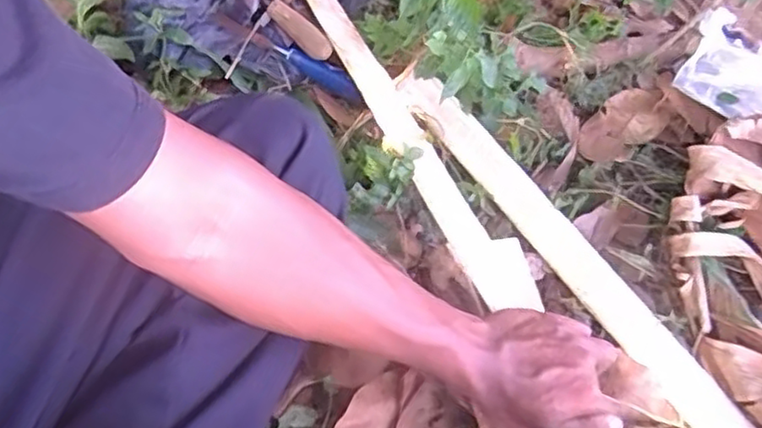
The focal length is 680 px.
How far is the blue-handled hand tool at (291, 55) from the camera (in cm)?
71.7
